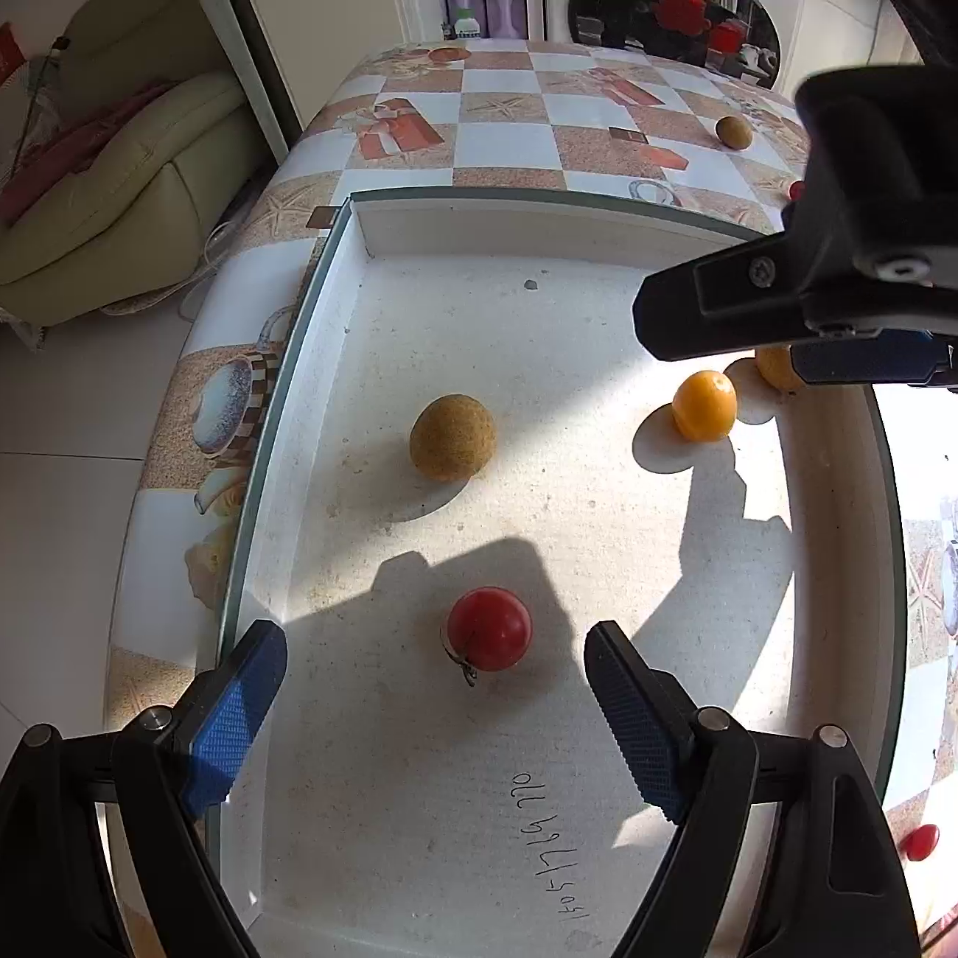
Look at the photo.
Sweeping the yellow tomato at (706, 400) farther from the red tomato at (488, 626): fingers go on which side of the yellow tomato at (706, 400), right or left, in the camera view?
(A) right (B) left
B
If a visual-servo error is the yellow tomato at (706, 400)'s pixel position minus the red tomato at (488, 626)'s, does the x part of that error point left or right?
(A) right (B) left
A
